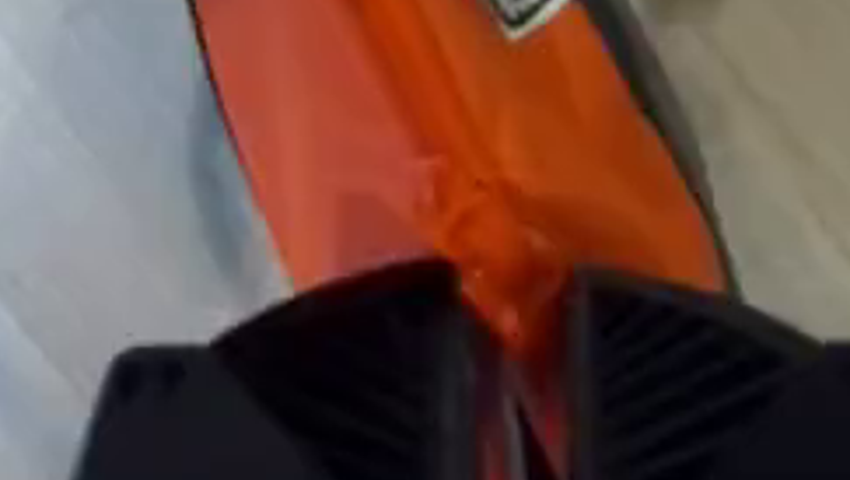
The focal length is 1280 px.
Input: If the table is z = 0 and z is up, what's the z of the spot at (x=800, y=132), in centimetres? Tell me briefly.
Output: The spot at (x=800, y=132) is 0.0 centimetres above the table.
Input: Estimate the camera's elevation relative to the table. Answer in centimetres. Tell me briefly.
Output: The camera is 28.9 centimetres above the table.
